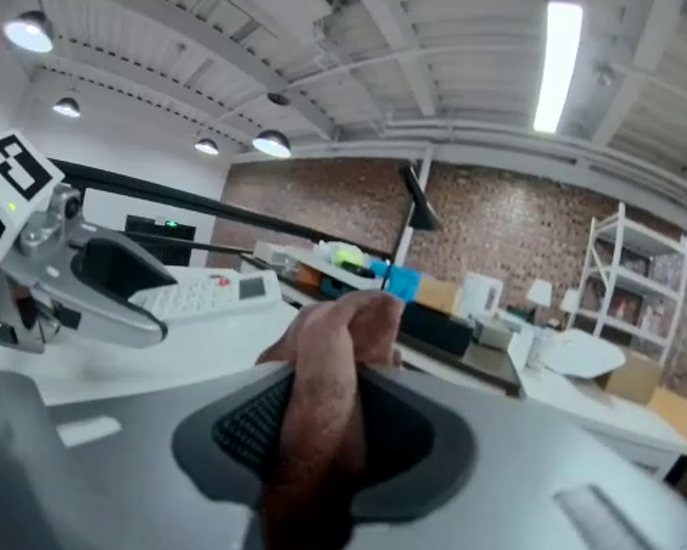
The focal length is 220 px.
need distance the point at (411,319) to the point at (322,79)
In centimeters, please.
322.7 cm
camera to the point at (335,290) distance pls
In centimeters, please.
75.3 cm
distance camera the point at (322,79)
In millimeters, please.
2252 mm
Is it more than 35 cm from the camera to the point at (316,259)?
yes
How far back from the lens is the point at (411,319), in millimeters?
609 mm
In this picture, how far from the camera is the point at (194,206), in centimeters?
82.0 cm
